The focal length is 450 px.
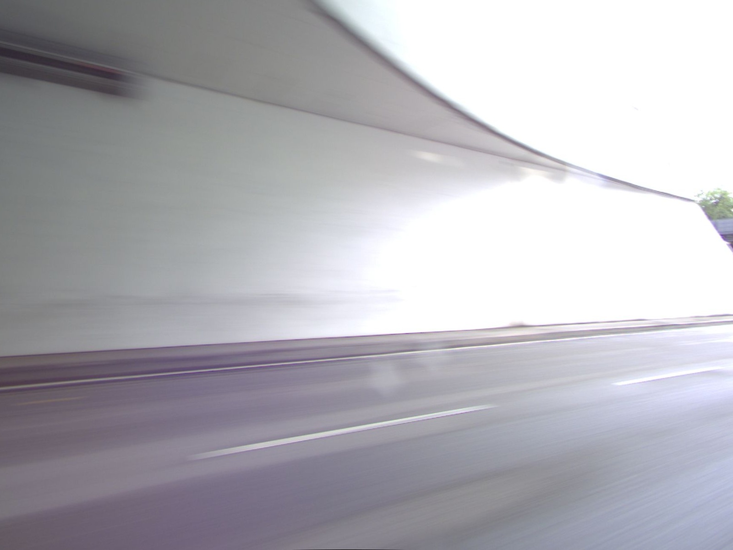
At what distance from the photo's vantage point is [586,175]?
51.6 ft

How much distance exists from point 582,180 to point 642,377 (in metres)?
10.4

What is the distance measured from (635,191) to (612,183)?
1.66 meters

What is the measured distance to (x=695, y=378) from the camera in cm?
675

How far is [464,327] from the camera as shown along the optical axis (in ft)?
35.0

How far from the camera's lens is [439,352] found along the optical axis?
821cm

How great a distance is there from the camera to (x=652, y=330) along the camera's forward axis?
1249cm

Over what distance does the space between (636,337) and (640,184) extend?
29.1 ft

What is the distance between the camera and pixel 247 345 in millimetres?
7801

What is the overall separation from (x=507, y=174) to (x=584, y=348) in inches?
236

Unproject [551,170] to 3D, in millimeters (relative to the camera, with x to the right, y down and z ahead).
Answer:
(5898, -3225, 14698)

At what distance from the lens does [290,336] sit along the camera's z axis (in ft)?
27.5

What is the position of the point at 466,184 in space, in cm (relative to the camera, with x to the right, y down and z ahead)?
(273, -238, 1257)

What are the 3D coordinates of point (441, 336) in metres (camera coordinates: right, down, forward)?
(1.66, 1.32, 10.09)

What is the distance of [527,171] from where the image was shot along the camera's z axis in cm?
1394

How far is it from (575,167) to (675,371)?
9688 millimetres

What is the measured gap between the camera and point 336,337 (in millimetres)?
8785

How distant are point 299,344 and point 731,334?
11.7m
